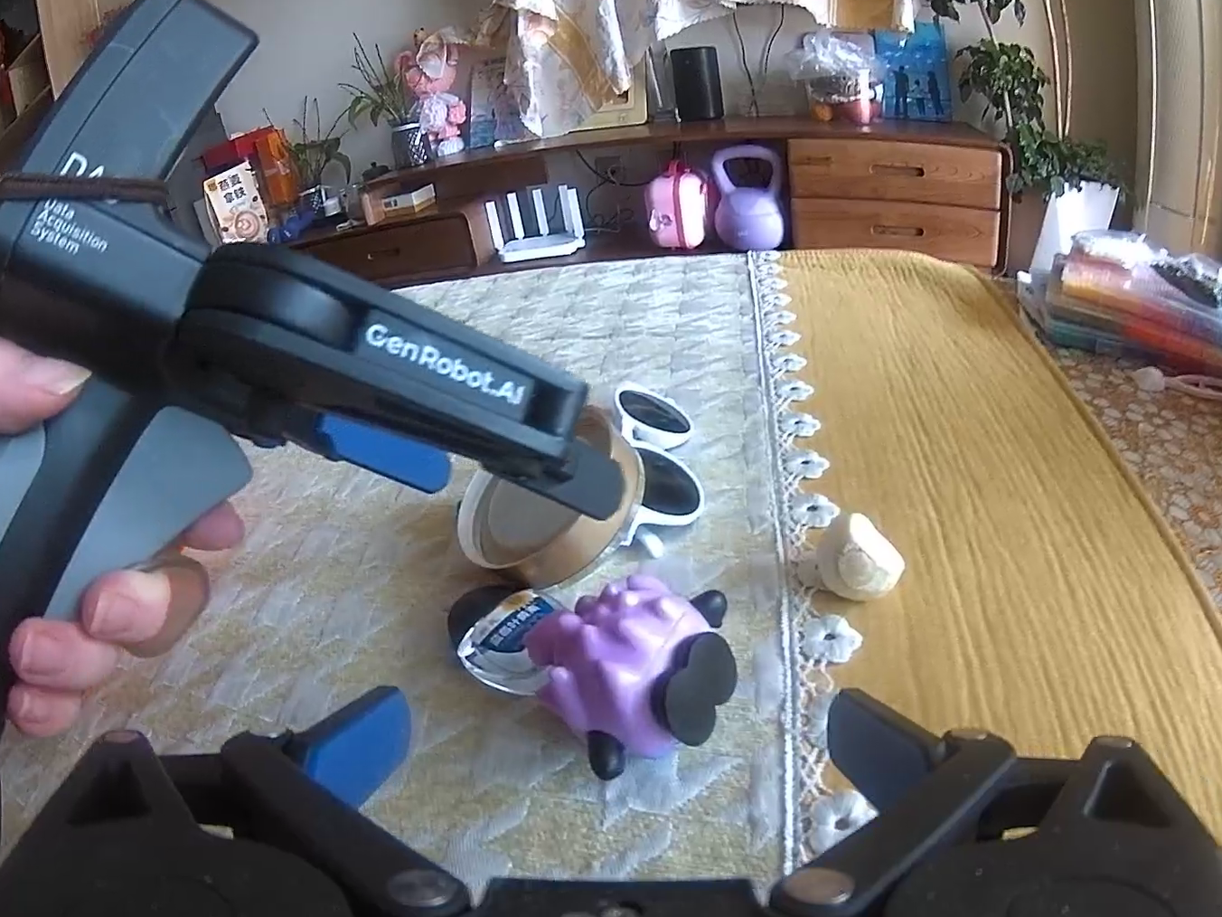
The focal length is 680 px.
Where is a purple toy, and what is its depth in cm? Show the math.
Location: (643, 672)
Edges: (549, 706), (720, 638)
Apparent size = √((720 − 549)² + (706 − 638)²) = 184 px
Physical size ≈ 5.2 cm
Depth = focal length × physical size ÷ apparent size = 680 × 5.2 ÷ 184 = 19.2 cm
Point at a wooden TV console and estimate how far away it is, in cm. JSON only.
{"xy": [895, 183], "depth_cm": 128.4}
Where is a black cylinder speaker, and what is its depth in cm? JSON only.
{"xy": [693, 64], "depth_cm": 142.9}
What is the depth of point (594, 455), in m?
0.19
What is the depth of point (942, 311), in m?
0.42
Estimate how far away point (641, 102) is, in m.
1.53
